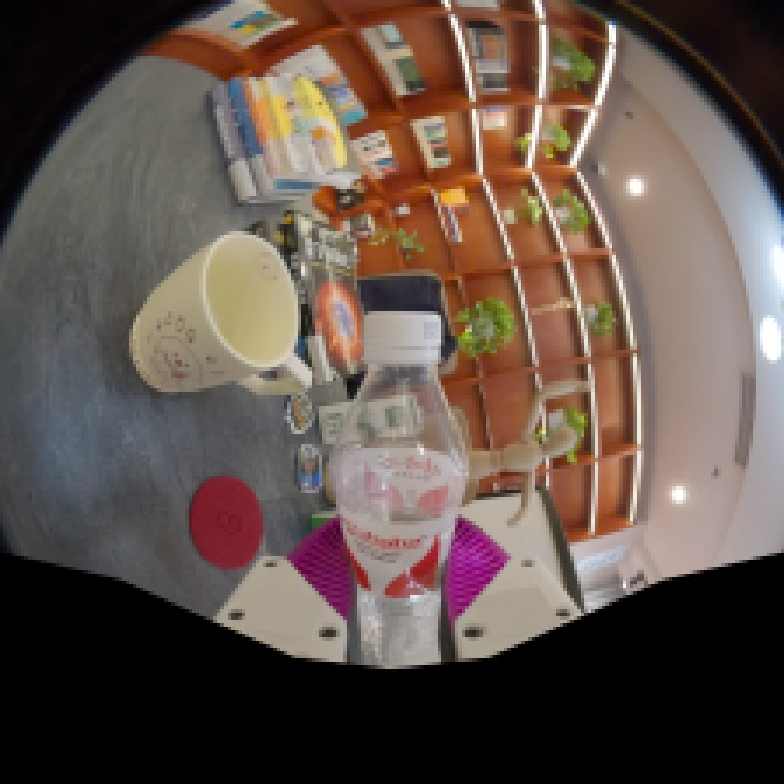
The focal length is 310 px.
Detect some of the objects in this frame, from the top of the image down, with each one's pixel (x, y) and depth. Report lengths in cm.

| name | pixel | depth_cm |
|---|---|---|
| book | [432, 141] | 152.0 |
| wooden bookshelf | [498, 201] | 203.2 |
| green potted plant | [530, 208] | 182.6 |
| green potted plant | [572, 215] | 172.7 |
| green potted plant | [407, 243] | 215.5 |
| book | [320, 257] | 38.3 |
| white mug | [229, 313] | 20.6 |
| green potted plant | [600, 320] | 184.1 |
| green potted plant | [488, 323] | 205.0 |
| green potted plant | [579, 421] | 188.4 |
| red round coaster | [225, 523] | 22.0 |

